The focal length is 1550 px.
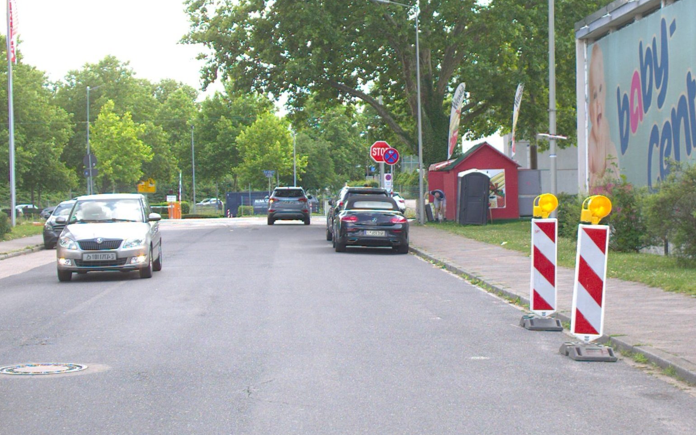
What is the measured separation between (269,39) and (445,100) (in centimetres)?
806

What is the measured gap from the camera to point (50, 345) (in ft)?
50.7

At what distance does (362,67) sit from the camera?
74.2m

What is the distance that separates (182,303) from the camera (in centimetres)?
2069

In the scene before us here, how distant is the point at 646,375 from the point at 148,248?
49.3ft

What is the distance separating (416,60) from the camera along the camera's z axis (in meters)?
64.7

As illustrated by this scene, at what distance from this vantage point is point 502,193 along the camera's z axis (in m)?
60.1

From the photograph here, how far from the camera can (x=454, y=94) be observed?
6668 centimetres

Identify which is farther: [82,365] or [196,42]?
[196,42]

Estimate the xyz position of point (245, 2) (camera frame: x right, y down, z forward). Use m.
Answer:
(-4.70, -9.73, 70.89)

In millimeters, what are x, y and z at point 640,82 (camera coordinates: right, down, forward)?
(9062, -4174, 48241)

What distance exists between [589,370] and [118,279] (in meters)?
13.3

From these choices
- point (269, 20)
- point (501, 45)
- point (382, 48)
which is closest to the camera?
point (501, 45)

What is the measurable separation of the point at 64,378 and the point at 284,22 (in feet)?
175

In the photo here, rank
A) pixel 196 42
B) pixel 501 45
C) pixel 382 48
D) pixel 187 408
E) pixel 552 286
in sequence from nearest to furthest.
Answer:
pixel 187 408
pixel 552 286
pixel 501 45
pixel 196 42
pixel 382 48

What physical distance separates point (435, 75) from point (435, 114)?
84.2 inches

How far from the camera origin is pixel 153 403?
11.1 meters

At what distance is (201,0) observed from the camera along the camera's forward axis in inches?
2782

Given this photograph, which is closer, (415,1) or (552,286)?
(552,286)

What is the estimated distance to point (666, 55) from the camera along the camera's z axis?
44.8m

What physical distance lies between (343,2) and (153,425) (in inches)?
2062

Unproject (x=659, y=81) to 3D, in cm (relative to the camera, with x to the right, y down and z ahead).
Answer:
(911, -395, 4537)

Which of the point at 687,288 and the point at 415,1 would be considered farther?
the point at 415,1
